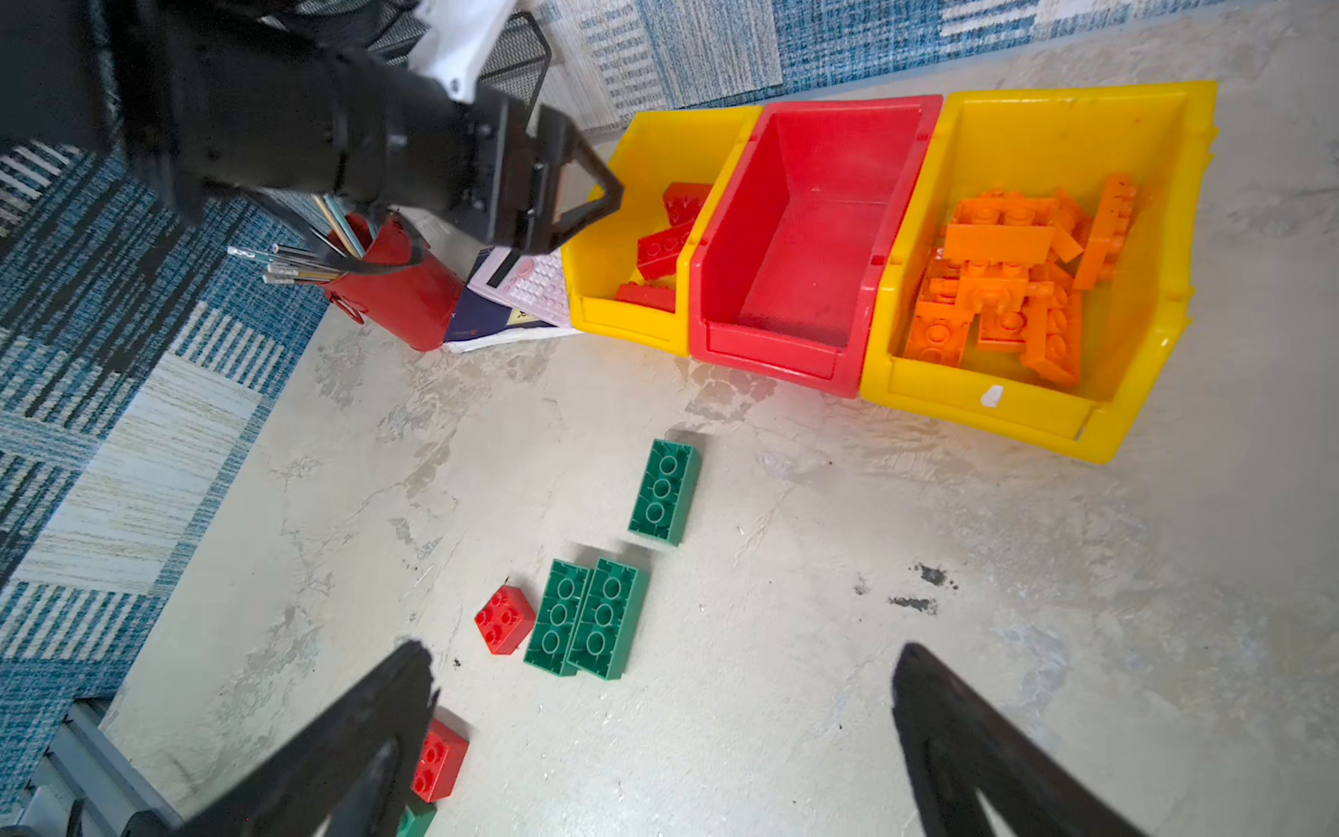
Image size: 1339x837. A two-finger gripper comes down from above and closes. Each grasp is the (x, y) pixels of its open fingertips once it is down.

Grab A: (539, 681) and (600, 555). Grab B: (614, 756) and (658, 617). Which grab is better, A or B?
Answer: A

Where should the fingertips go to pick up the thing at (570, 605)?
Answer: [[585, 695], [623, 552]]

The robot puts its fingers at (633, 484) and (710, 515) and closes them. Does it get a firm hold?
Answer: Yes

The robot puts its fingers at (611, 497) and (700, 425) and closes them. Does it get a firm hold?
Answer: No

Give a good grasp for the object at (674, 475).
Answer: [[637, 487], [706, 504]]

